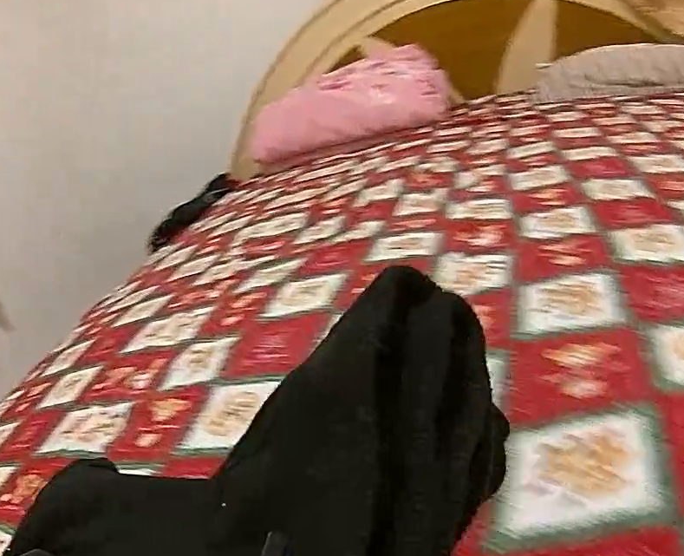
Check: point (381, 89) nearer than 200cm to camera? yes
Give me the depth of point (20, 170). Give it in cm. About 169.9cm from the camera.
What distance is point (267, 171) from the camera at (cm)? The depth is 158.5cm.
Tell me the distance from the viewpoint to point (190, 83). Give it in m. Close to 2.014m.
